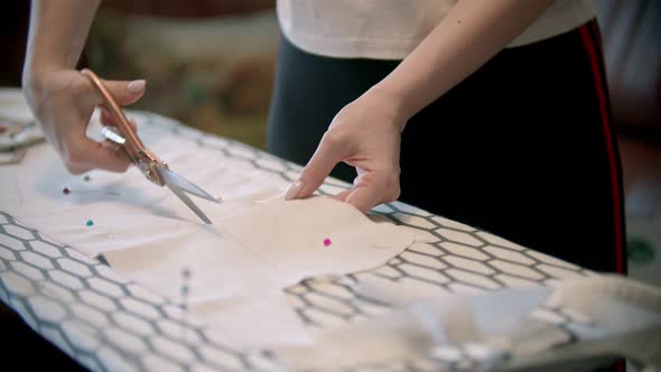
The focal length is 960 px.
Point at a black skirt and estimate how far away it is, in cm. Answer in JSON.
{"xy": [486, 142], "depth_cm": 102.6}
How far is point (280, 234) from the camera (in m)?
0.86
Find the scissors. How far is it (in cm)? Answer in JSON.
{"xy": [145, 154], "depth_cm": 95.6}
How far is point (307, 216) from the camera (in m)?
0.89
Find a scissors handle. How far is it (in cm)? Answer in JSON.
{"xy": [129, 135], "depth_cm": 96.7}
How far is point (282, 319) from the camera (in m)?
0.76
